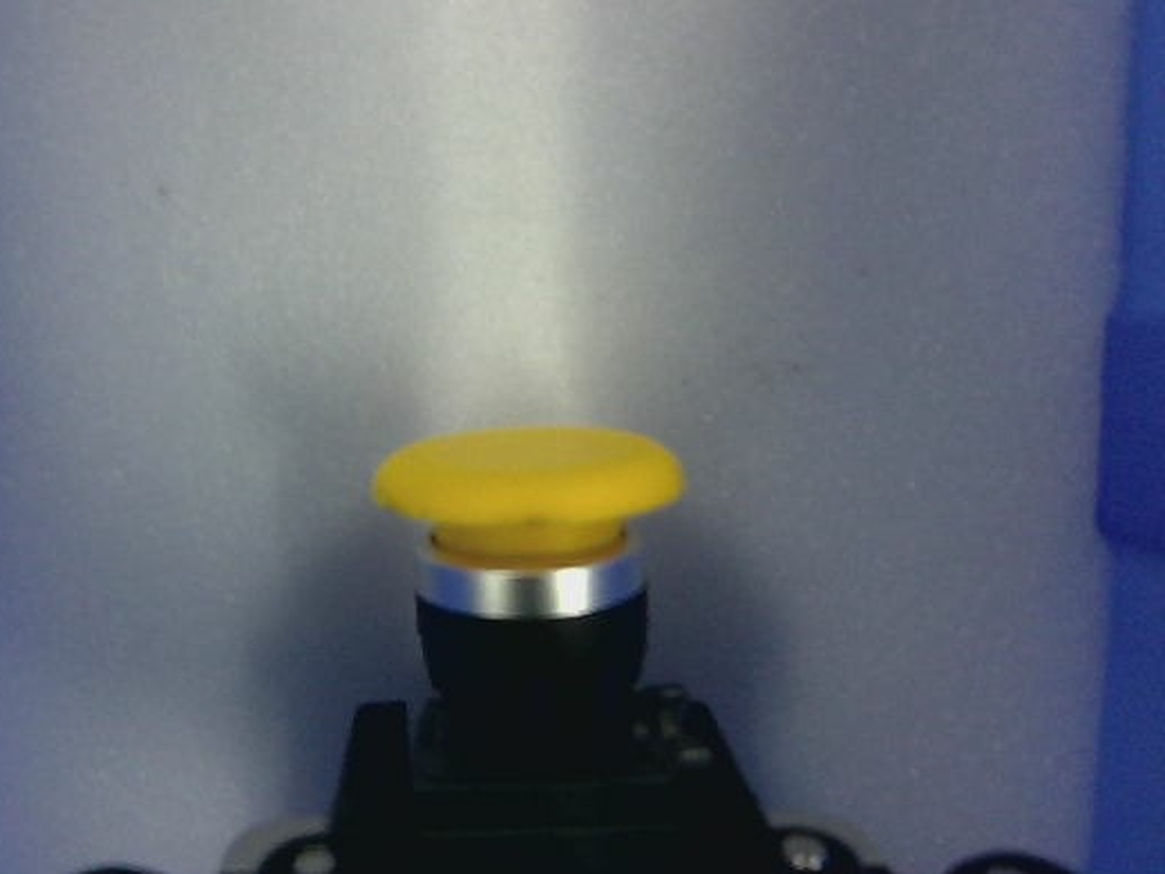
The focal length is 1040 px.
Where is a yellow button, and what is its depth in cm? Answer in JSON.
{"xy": [526, 495], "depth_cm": 13.1}
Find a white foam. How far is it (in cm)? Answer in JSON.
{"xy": [338, 159], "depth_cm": 15.3}
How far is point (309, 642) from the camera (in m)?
0.159
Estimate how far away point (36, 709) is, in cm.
16.2
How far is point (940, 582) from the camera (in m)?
0.157
